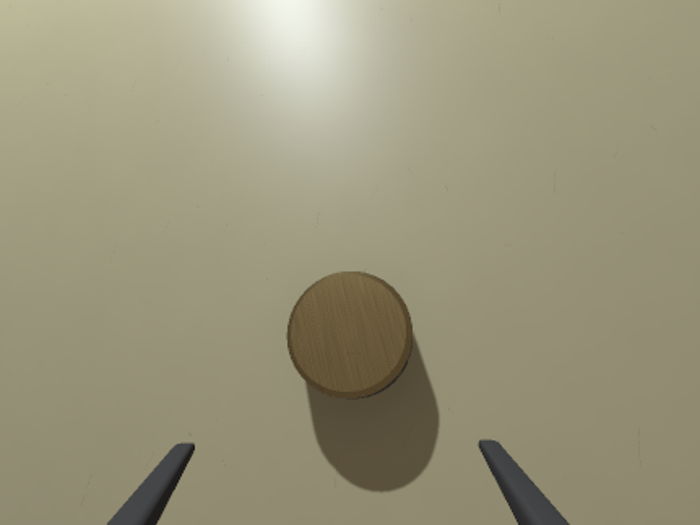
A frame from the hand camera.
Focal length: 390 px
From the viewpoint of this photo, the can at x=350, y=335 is 25 centimeters away.
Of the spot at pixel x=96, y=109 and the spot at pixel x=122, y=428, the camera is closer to the spot at pixel x=122, y=428.
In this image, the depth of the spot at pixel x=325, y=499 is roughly 25 centimeters.
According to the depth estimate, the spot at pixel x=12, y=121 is 42 centimeters from the camera.
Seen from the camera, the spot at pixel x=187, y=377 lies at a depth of 30 centimeters.
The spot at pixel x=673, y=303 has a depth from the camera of 26 centimeters.
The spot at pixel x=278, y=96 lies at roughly 37 centimeters from the camera.
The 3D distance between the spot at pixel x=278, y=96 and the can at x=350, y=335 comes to 25 centimeters.
